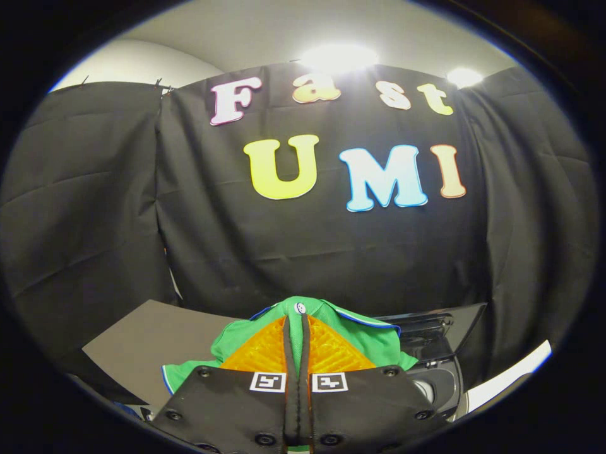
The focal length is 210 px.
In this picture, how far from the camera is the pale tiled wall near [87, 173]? I can't answer that: there isn't a pale tiled wall in the photo.
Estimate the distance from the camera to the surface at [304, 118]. About 0.856 metres from the camera.
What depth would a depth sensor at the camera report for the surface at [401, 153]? It's roughly 0.811 metres from the lens.
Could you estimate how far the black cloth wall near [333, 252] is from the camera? Its depth is about 0.904 metres.
